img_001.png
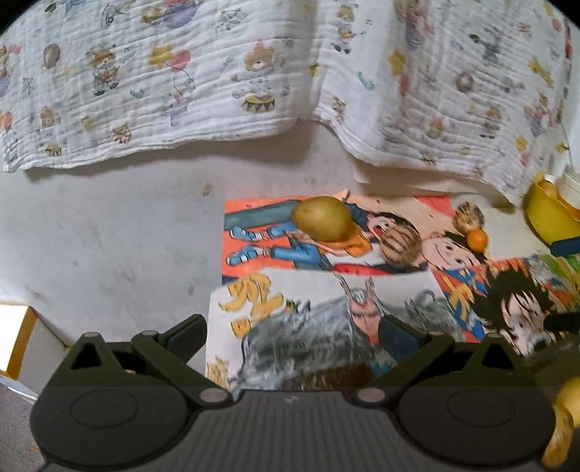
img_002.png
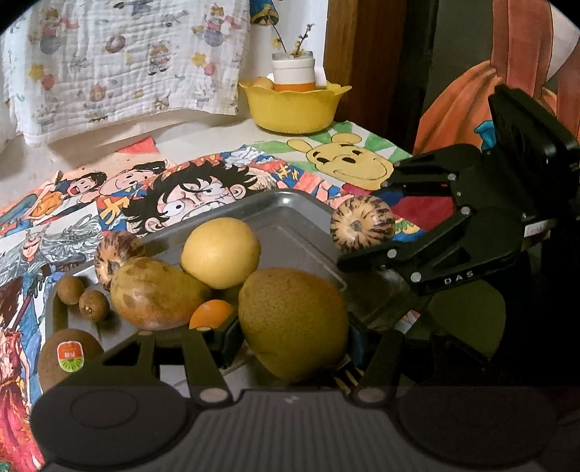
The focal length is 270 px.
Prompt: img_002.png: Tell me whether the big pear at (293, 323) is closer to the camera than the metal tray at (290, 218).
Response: Yes.

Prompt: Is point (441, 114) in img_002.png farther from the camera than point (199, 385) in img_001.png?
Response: Yes.

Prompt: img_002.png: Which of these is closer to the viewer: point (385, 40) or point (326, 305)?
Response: point (326, 305)

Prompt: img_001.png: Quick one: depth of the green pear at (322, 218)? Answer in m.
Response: 0.306

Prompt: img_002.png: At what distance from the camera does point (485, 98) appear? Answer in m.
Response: 0.442

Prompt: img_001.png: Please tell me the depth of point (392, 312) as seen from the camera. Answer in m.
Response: 0.246

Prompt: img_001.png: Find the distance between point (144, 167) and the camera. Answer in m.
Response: 0.321

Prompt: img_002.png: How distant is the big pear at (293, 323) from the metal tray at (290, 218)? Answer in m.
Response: 0.187

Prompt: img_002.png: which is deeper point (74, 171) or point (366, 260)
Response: point (74, 171)

